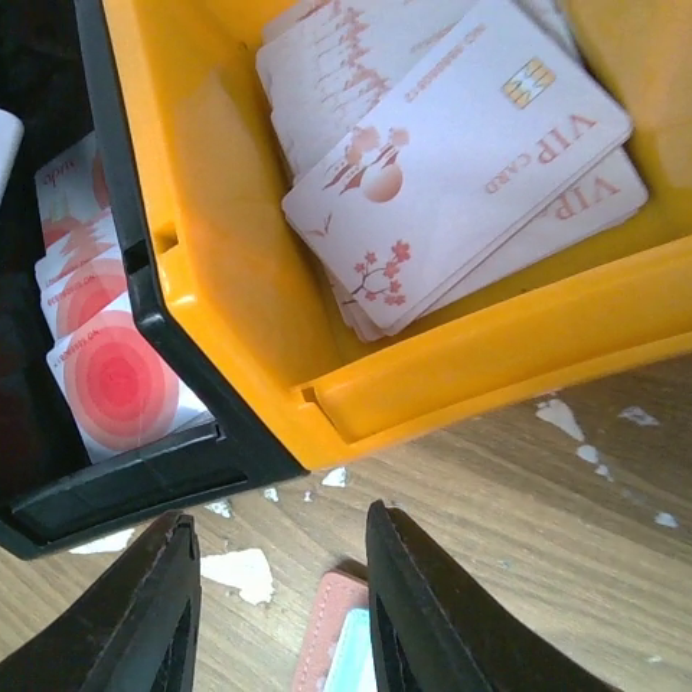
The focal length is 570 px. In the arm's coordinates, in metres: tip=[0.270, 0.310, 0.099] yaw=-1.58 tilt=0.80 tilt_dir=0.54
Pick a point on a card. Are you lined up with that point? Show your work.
Card: at (414, 193)
Spot straight below the gripper: (420, 505)
Offset right in the picture ≈ 0.010 m
Offset up in the picture ≈ 0.091 m
Picture right, in the arm's axes = (cos(yaw), sin(yaw)) = (cos(-1.58), sin(-1.58)) = (-0.009, -1.000)
Picture up, in the arm's axes = (-sin(yaw), cos(yaw)) = (1.000, -0.009)
Move = offset right * picture right + offset up * picture up = 0.010 * (-0.009, -1.000) + 0.091 * (1.000, -0.009) = (0.091, -0.011) m
New position = tip + move = (0.270, 0.310) + (0.091, -0.011) = (0.361, 0.299) m
Distance to move = sqrt(0.091^2 + (-0.011)^2) = 0.092 m
Lined up (within 0.02 m)? 0.092 >= 0.02, so no
